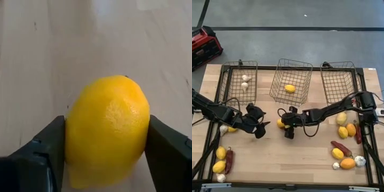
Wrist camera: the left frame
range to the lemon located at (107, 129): 79 millimeters
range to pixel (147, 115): 91 millimeters
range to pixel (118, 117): 81 millimeters
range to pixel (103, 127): 79 millimeters
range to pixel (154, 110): 129 millimeters
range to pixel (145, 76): 141 millimeters
